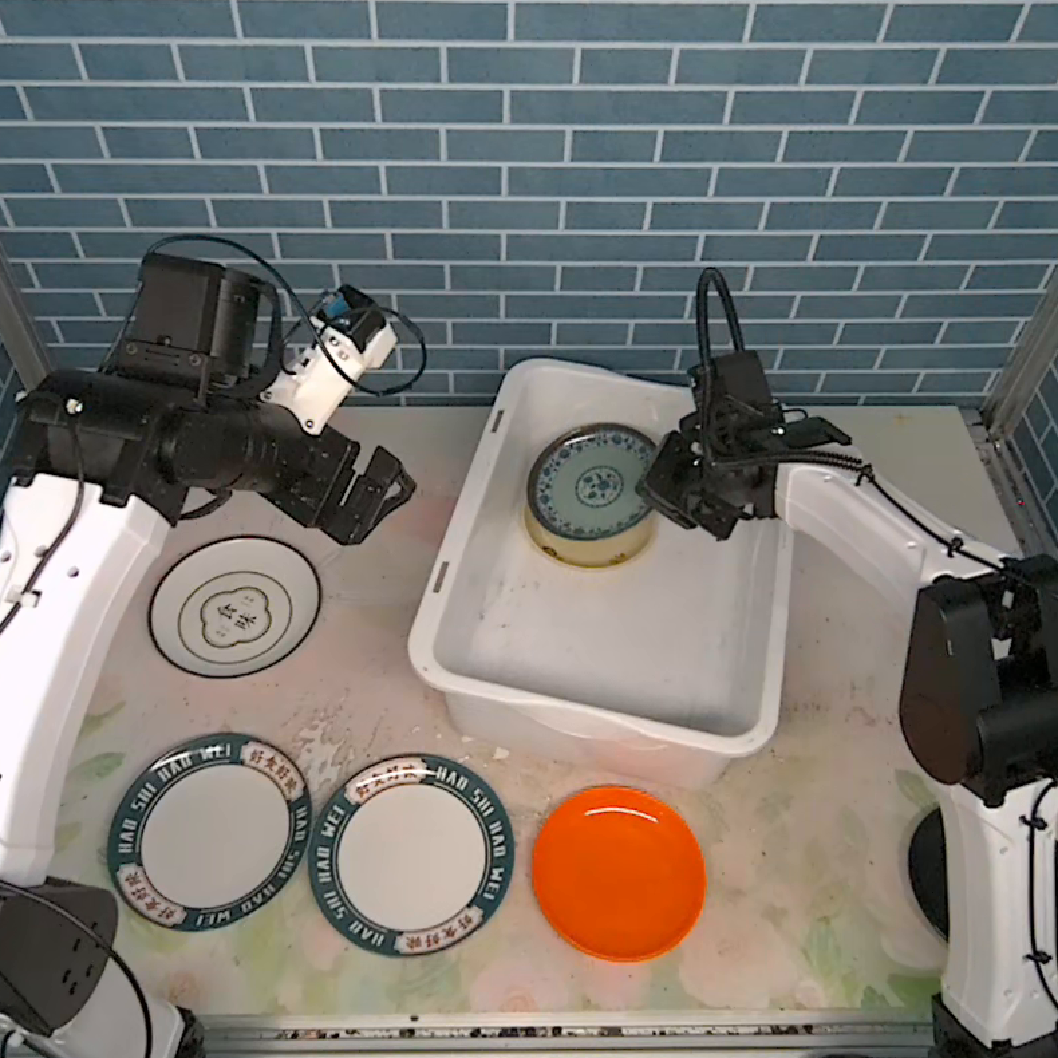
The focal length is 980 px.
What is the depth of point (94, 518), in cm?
45.7
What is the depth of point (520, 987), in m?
0.811
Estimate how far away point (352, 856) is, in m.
0.887
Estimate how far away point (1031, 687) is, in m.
0.593
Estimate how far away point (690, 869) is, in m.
0.869
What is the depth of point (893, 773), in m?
0.938
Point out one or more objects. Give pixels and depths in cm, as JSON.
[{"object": "orange plate", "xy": [618, 869], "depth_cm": 87.0}, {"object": "white plastic bin", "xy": [647, 674], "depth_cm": 100.4}, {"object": "white plate thin dark rim", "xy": [239, 604], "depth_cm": 104.8}]
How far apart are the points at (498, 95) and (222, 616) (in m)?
0.600
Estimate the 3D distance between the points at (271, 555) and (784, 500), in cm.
57.5
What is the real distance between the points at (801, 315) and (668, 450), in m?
0.346
